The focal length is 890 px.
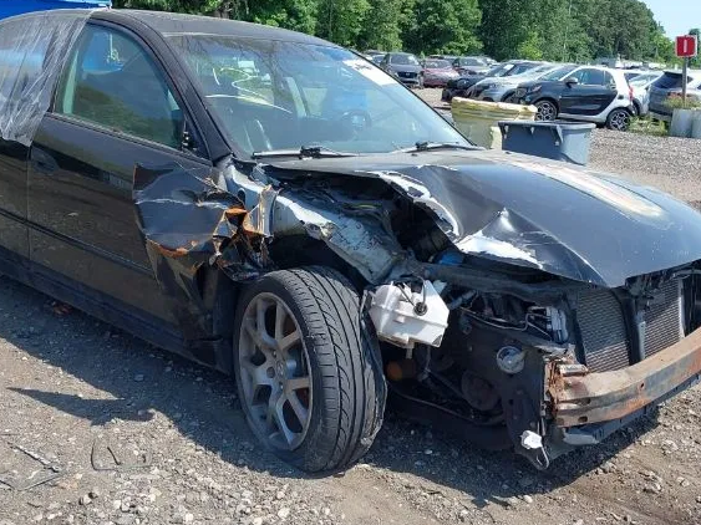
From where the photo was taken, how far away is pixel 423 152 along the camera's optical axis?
429 centimetres

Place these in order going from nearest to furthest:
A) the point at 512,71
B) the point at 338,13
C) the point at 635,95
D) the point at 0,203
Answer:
the point at 0,203 → the point at 635,95 → the point at 512,71 → the point at 338,13

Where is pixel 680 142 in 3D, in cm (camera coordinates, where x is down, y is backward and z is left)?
(-244, -1814, -669)

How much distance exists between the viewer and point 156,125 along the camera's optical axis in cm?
409

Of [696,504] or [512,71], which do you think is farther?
[512,71]

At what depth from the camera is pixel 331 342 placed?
3299 mm

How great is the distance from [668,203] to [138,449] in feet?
8.34

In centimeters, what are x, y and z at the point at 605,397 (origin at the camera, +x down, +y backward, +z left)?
(49, -324, -92)

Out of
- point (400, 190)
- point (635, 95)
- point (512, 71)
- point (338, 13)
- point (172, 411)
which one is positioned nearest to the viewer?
point (400, 190)

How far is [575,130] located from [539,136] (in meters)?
0.32

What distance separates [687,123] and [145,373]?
17589 millimetres

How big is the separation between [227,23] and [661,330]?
2.70 m

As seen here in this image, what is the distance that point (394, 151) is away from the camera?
421 centimetres

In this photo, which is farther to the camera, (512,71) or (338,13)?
(338,13)

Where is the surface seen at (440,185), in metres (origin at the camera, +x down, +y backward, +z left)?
(-0.30, -3.47, -0.35)

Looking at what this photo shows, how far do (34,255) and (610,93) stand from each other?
19.1m

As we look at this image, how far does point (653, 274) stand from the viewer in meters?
3.64

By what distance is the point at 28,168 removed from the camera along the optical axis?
460cm

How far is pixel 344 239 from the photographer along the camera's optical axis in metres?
3.49

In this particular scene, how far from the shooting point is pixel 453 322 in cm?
337

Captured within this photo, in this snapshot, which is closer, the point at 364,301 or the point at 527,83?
the point at 364,301

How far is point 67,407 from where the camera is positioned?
401 centimetres

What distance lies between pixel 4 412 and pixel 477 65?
128 ft
